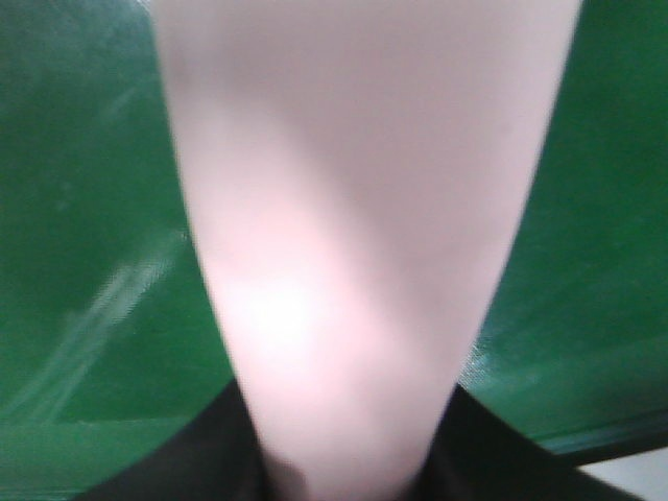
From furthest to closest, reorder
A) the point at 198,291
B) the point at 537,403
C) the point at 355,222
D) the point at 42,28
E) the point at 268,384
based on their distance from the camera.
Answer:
1. the point at 537,403
2. the point at 198,291
3. the point at 42,28
4. the point at 268,384
5. the point at 355,222

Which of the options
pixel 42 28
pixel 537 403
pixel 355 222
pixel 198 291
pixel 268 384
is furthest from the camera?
pixel 537 403

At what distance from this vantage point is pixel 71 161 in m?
0.154

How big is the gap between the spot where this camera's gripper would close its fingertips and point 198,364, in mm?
88

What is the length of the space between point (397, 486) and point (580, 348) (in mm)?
149

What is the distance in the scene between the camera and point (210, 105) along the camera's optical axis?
0.065 m

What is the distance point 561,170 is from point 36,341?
0.609 ft

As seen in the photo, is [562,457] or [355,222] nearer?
[355,222]

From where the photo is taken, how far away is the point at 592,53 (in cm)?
13.9

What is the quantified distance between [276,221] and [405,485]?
3.5 centimetres

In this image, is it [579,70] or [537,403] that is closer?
[579,70]

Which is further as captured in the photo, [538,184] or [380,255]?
[538,184]

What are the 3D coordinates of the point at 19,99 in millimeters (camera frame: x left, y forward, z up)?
(89, 146, 38)

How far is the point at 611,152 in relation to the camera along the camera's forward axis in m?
0.152

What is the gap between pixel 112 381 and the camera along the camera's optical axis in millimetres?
194

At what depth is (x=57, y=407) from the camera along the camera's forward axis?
20.1cm

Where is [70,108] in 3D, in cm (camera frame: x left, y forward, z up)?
(7.5, 14.7, 3.5)

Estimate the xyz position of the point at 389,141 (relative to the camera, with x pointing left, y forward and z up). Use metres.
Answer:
(-0.006, 0.060, 0.011)

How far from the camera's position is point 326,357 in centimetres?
10.0

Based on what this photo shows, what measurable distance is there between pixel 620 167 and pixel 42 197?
0.174 meters

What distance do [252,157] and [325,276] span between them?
0.70 inches

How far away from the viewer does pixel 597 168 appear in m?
0.155

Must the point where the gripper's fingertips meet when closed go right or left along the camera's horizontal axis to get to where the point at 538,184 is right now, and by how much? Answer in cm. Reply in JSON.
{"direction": "right", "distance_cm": 6.1}

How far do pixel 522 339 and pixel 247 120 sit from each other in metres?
0.154

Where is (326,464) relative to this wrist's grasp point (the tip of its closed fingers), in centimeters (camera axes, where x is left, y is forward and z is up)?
(0.2, -3.8, -0.7)

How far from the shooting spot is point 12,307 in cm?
17.9

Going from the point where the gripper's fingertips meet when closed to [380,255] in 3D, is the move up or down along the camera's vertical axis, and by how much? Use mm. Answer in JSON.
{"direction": "up", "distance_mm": 27}
